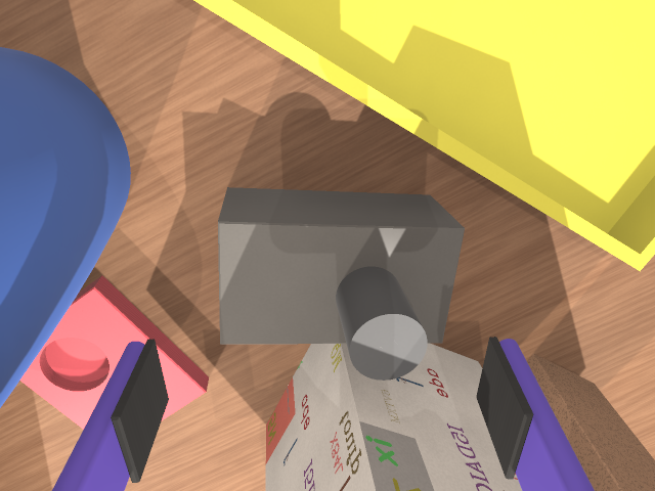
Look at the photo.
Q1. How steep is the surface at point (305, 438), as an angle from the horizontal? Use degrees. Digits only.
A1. 90

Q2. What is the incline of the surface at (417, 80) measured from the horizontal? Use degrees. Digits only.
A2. 0

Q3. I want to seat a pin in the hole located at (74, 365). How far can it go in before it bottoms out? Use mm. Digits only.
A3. 5

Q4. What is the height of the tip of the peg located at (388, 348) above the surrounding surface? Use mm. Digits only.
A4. 29

